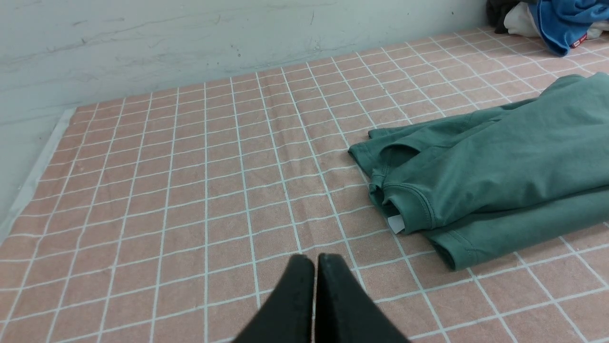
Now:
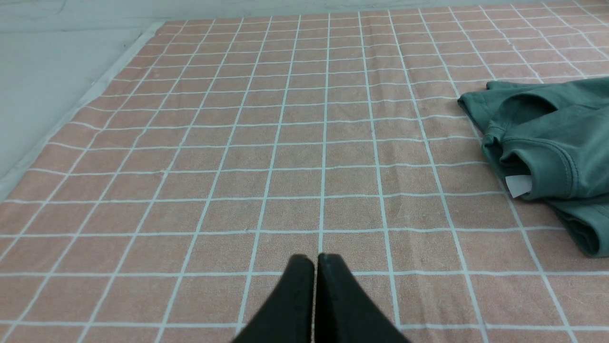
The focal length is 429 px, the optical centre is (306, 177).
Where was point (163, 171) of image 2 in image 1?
[111, 267]
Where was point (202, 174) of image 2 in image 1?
[147, 262]
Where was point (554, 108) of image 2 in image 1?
[418, 151]
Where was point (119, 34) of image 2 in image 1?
[32, 127]
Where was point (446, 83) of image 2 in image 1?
[337, 136]
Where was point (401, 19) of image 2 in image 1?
[293, 76]
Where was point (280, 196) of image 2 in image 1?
[219, 269]
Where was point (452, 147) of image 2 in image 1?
[349, 196]
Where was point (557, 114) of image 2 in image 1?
[420, 156]
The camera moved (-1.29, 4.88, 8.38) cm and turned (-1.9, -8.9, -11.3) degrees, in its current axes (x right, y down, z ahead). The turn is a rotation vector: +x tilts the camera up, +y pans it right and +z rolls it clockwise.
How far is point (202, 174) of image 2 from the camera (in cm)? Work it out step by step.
In image 1: (147, 262)
Lens distortion: small
Corrected for the turn = (147, 262) rotated by (1.9, 8.9, 11.3) degrees = (208, 219)
Disparity in y = 219 - 174 = 45 px
Pixels from centre = 219 - 177 = 42 px
Depth = (focal length × move down - pixels from centre × move ahead) / disparity = (429 × 4.88 - 42 × 8.38) / 45 = (2093.52 - 351.96) / 45 = 1741.56 / 45 = 38.7 cm
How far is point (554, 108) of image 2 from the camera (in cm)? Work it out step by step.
In image 1: (418, 151)
Lens distortion: small
Corrected for the turn = (418, 151) rotated by (1.9, 8.9, 11.3) degrees = (497, 165)
Disparity in x = 497 - 554 = -57 px
Pixels from centre = 497 - 306 = 191 px
Depth = (focal length × move right - pixels from centre × move ahead) / disparity = (429 × (-1.29) - 191 × 8.38) / (-57) = (-553.41 - 1600.58) / (-57) = -2153.99 / (-57) = 37.8 cm
